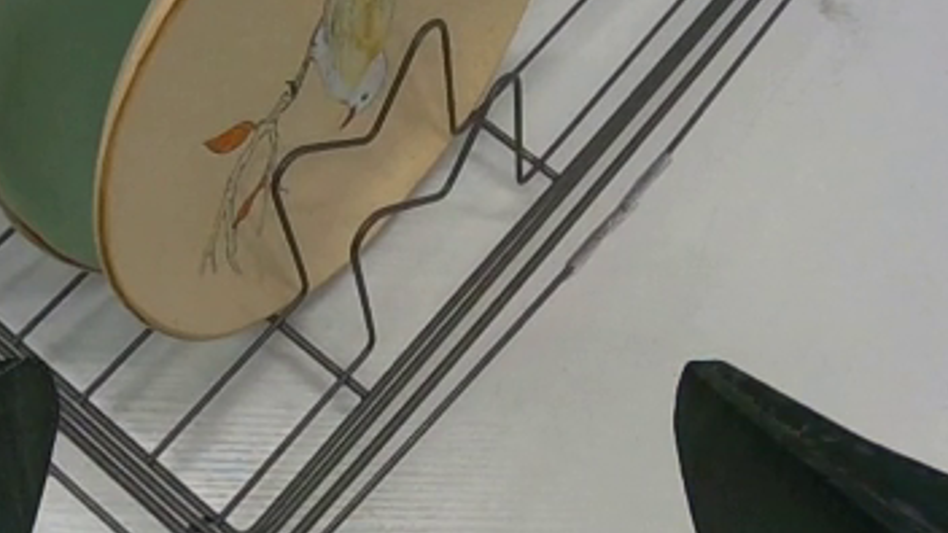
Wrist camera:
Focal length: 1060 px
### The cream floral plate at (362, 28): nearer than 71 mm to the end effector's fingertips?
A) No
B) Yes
A) No

